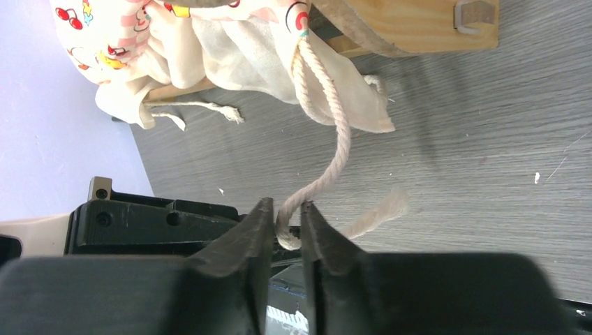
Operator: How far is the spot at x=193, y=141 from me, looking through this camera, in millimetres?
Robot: roughly 535 mm
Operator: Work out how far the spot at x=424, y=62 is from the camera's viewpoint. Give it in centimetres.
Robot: roughly 24.2 cm
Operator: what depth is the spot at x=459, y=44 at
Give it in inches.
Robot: roughly 5.9 in
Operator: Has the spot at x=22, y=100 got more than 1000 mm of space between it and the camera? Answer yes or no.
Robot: no
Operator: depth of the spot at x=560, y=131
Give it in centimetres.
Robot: roughly 19.8 cm
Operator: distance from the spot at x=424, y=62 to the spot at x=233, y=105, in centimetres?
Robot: roughly 26.5 cm
